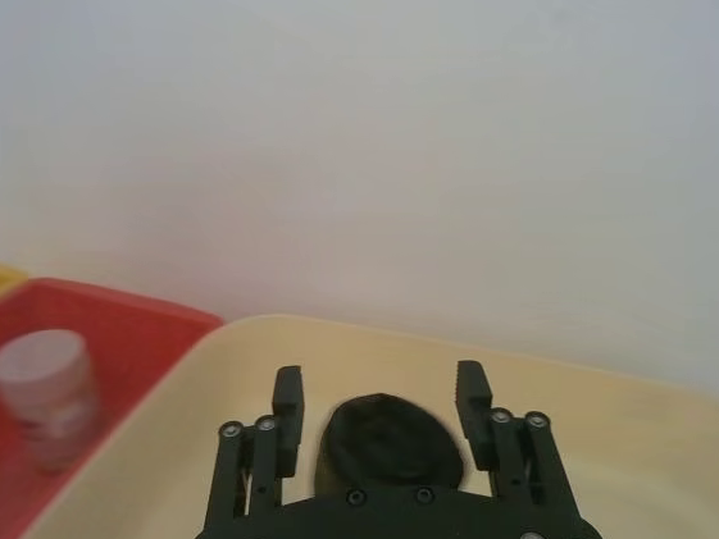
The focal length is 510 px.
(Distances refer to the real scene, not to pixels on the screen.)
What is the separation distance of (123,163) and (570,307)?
0.409 m

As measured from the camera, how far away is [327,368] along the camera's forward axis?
1.187 ft

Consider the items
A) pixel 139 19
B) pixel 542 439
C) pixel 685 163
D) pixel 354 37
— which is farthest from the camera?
pixel 139 19

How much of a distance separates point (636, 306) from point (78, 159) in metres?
0.500

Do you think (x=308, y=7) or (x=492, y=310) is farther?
(x=492, y=310)

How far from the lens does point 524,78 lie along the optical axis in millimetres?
310

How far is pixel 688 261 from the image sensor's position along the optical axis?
1.050ft

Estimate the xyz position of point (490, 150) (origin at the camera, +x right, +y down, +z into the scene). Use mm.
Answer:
(88, -81, 341)

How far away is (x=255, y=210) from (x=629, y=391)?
317mm

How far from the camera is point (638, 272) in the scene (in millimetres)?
337

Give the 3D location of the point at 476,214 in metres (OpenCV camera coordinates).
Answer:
(0.085, -0.040, 0.367)

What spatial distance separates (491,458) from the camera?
0.148 m

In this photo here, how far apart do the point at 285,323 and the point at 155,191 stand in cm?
21.4

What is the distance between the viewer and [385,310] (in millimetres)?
438

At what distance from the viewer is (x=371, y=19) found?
0.330m

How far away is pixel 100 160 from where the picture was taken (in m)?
0.474

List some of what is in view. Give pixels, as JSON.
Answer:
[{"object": "garbage bag", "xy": [387, 446]}]

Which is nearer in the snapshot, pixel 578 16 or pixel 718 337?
pixel 578 16
